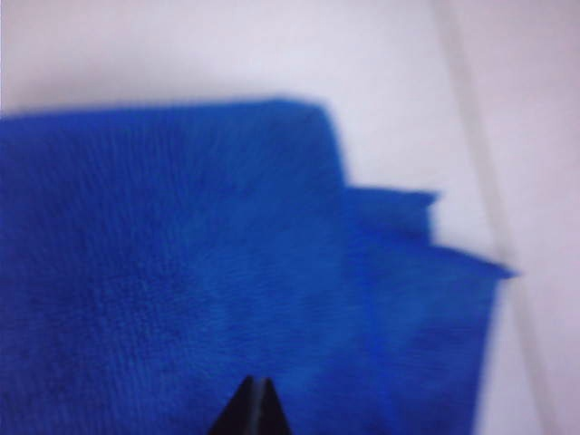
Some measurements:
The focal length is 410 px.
Seen from the camera, the spot at pixel (445, 130) lies further off than the spot at pixel (27, 350) by about 5 cm.
Seen from the camera, the spot at pixel (303, 136) lies further off than the spot at pixel (91, 244) by about 3 cm.
The spot at pixel (207, 316) appears at a camera distance of 13 cm.
The z-distance from the camera to the spot at pixel (233, 285) is 13 cm.
From the lens, the spot at pixel (227, 192) is about 13 cm away.
